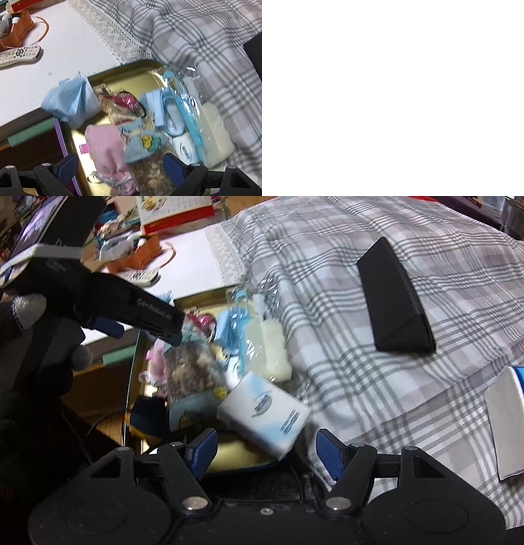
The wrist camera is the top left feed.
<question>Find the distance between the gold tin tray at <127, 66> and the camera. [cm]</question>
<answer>29.1 cm</answer>
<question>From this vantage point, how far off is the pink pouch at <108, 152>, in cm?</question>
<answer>20.6 cm</answer>
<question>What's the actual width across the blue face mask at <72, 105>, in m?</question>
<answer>0.069 m</answer>
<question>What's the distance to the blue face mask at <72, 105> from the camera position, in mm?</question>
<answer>230 mm</answer>
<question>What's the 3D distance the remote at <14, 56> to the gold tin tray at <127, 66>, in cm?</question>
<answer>29.0 cm</answer>
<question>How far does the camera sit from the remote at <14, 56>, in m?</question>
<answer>0.342 m</answer>
